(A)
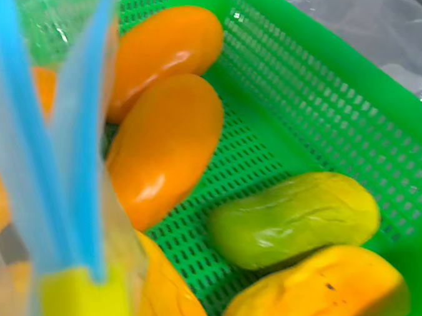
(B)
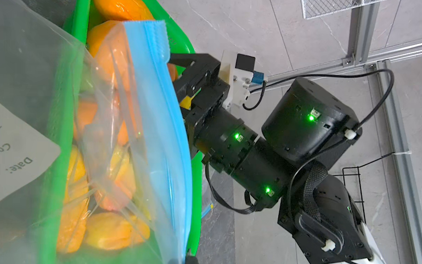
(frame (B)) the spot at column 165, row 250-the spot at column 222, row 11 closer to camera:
spot at column 165, row 250
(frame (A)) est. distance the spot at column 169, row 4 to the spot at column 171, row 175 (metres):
0.204
